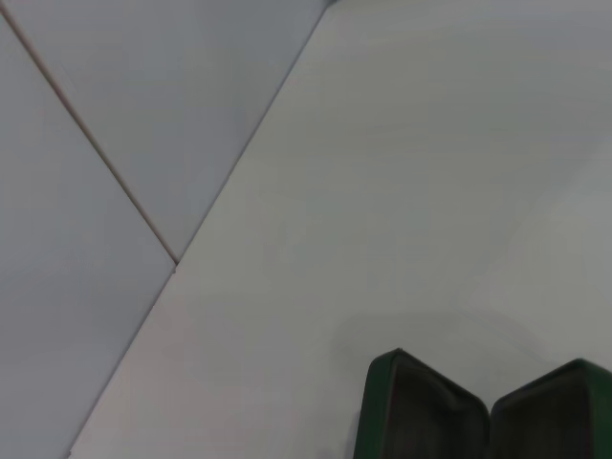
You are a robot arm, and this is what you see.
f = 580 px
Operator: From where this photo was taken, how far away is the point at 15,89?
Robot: 297 millimeters.
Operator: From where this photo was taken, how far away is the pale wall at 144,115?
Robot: 385 millimeters.
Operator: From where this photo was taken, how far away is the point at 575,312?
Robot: 305 millimeters.
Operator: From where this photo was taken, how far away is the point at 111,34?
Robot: 356 millimeters.
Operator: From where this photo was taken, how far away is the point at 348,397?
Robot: 309 millimeters.
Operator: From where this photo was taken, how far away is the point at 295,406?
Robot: 314 millimeters.
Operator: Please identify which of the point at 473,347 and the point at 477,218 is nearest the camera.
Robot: The point at 473,347.
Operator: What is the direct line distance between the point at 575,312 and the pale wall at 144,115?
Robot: 283 millimeters.
